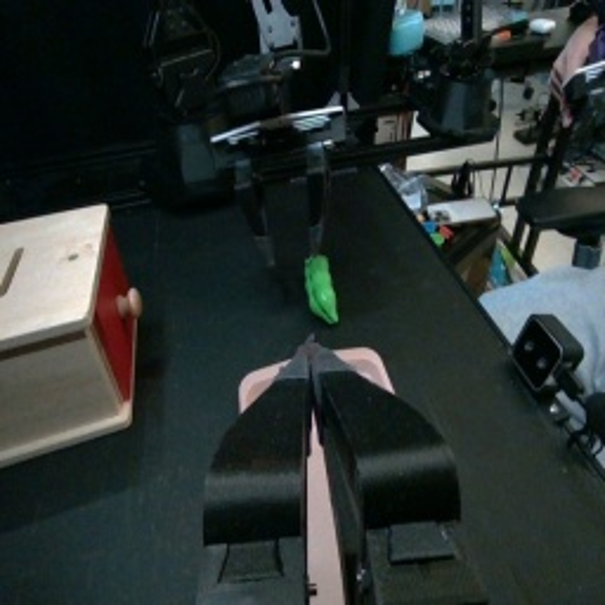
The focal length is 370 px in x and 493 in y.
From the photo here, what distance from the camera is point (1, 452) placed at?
1.128 feet

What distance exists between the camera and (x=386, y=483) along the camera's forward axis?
71mm

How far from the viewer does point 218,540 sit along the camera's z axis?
0.069 m

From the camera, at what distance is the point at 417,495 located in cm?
7.1

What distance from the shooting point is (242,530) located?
0.069 metres

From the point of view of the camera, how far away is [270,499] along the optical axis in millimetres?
70

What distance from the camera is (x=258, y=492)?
70mm

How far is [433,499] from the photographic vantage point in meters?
0.071
